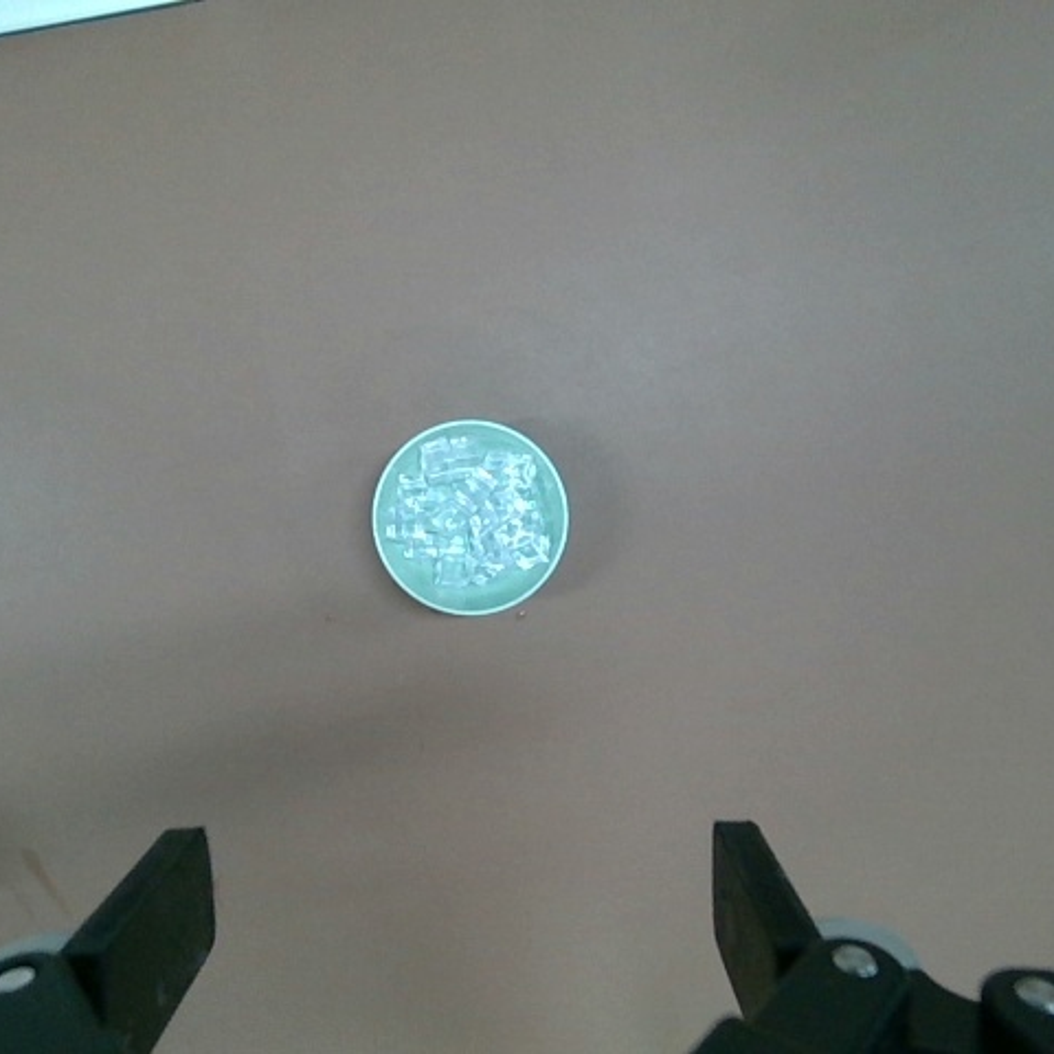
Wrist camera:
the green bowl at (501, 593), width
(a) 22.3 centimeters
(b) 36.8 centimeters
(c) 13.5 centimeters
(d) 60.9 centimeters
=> c
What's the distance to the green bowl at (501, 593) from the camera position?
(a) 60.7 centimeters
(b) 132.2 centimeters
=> a
